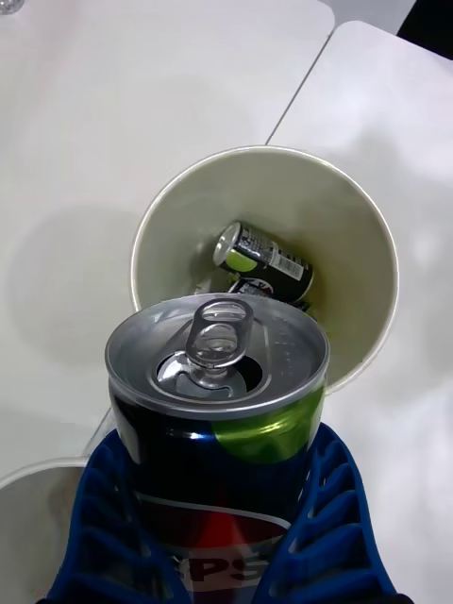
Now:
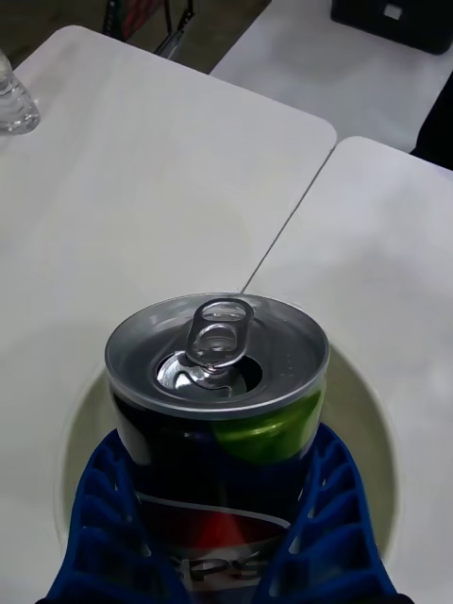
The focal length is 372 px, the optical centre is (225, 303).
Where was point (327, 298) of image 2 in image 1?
hidden
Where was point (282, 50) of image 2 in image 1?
out of view
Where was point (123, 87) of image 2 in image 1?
out of view
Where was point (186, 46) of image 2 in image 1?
out of view
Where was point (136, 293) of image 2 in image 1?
[144, 176]
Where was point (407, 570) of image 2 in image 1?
[382, 390]
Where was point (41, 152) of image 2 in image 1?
[27, 32]
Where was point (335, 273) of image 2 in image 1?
[328, 155]
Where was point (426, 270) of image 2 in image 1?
[409, 151]
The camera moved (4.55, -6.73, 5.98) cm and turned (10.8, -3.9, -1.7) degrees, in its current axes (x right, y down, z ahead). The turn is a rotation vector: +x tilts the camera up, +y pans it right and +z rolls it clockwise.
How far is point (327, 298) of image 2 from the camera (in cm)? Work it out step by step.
In image 1: hidden, so can't triangulate
Depth ~ 49.0 cm
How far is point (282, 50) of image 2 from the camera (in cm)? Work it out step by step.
In image 1: out of view, so can't triangulate
Depth ~ 179.7 cm
